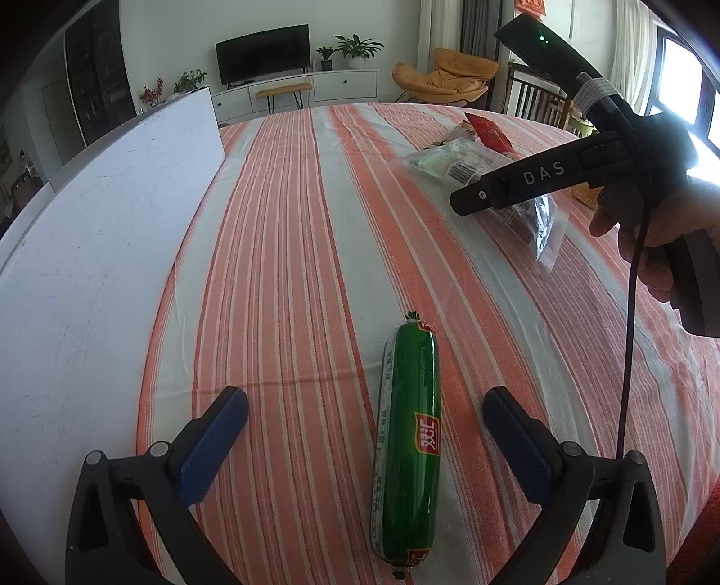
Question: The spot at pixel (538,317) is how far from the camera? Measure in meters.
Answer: Depth: 0.136 meters.

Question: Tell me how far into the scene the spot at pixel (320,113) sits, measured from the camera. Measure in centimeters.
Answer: The camera is 37.0 centimeters from the spot at pixel (320,113).

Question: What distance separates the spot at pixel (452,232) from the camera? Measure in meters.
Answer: Close to 0.177 meters.

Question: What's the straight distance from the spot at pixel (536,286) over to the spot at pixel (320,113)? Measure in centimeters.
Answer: 41.9 centimeters

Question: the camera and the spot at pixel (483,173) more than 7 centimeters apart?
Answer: Yes

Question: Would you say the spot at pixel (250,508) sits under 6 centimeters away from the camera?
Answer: No

